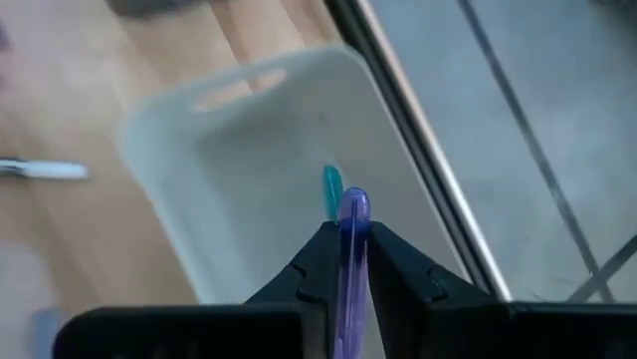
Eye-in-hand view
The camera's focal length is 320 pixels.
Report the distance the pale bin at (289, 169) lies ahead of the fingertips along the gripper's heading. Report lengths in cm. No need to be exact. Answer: ~13 centimeters.
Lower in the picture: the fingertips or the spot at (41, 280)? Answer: In the picture, the spot at (41, 280) appears lower than the fingertips.
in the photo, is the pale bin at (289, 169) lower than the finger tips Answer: No.
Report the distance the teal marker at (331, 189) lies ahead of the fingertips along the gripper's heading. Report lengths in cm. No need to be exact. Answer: ~13 centimeters.
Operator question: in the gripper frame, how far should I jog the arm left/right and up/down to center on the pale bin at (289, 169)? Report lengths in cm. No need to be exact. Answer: It's 4 centimeters to the left and 2 centimeters down.
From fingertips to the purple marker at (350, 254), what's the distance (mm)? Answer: ~9 millimeters.
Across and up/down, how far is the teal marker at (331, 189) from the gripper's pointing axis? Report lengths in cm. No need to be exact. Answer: 1 centimeter to the left, then 4 centimeters down.
